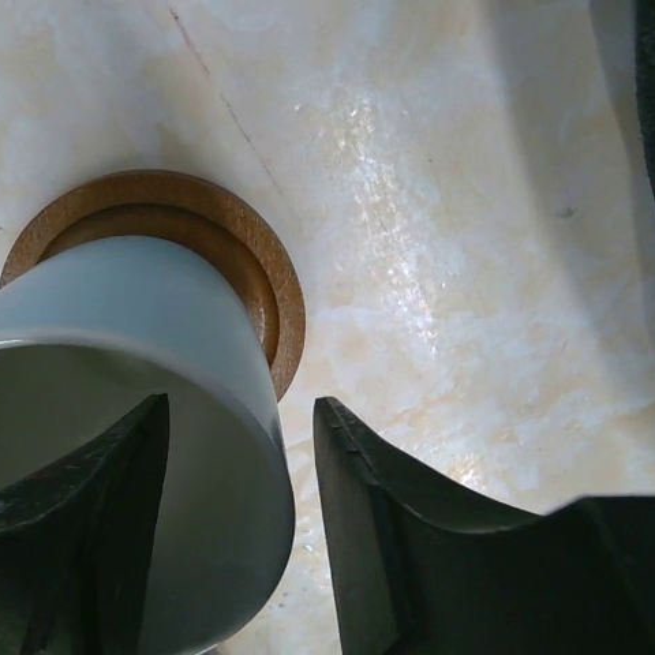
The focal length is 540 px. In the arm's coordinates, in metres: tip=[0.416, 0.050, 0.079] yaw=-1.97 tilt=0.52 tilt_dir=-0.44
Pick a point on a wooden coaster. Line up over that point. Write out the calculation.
Wooden coaster: at (178, 208)
Going straight down, the gripper lands at: (240, 330)
Offset right in the picture ≈ -0.020 m
Offset up in the picture ≈ 0.048 m
Picture right, in the arm's axes = (cos(yaw), sin(yaw)) = (cos(-1.97), sin(-1.97)) = (-0.389, -0.921)
Picture up, in the arm's axes = (-sin(yaw), cos(yaw)) = (0.921, -0.389)
Move = offset right × picture right + offset up × picture up = -0.020 × (-0.389, -0.921) + 0.048 × (0.921, -0.389) = (0.052, 0.000) m
New position = tip + move = (0.416, 0.050) + (0.052, 0.000) = (0.468, 0.050) m
Distance to move = √(0.052² + 0.000²) = 0.052 m
Lined up to begin with (within 0.02 m)? 0.052 ≥ 0.02, so no
